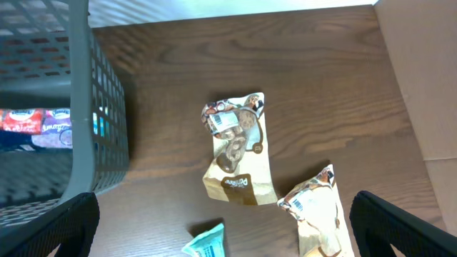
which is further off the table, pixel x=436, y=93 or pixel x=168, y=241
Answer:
pixel x=436, y=93
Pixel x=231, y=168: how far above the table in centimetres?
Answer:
4 cm
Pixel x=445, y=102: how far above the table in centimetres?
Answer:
8 cm
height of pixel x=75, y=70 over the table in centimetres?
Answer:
28 cm
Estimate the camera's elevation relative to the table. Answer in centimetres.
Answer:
49 cm
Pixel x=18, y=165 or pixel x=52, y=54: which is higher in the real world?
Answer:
pixel x=52, y=54
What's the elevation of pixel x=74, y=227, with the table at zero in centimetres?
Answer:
40 cm
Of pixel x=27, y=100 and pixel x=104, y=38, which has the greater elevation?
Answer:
pixel x=27, y=100
